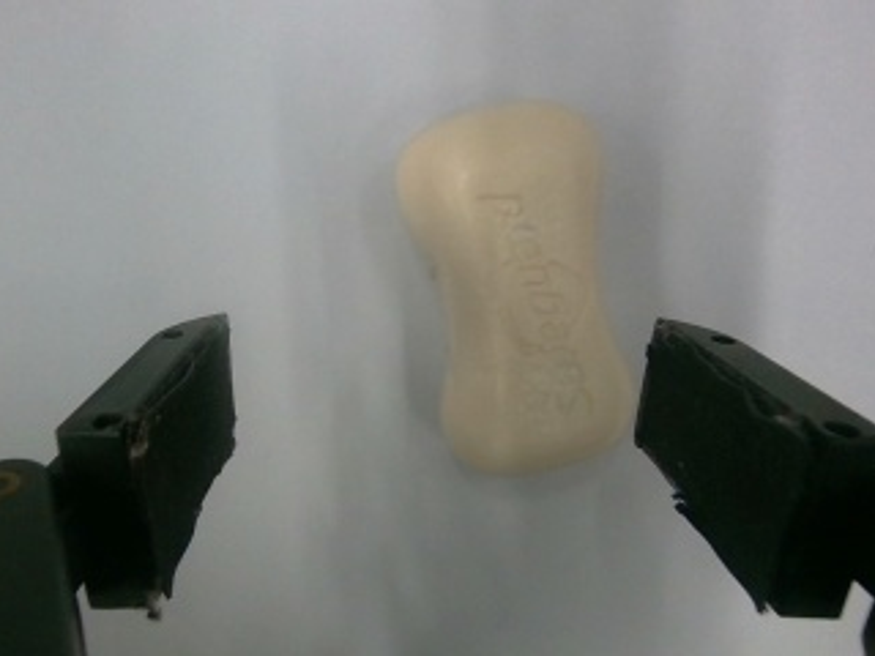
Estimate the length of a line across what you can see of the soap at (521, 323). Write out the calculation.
Real size ≈ 9.0 cm
Edge pixels: (489, 107), (544, 469)
Apparent size = √((544 - 489)² + (469 - 107)²) = 366 px
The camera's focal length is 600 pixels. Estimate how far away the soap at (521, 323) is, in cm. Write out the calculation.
Distance = focal length × real size / apparent size = 600 × 9.0 / 366 = 14.8 cm
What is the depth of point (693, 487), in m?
0.092
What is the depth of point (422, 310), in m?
0.171
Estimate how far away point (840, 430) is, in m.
0.071
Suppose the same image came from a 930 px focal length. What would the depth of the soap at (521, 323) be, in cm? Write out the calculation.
Distance = focal length × real size / apparent size = 930 × 9.0 / 366 = 22.9 cm
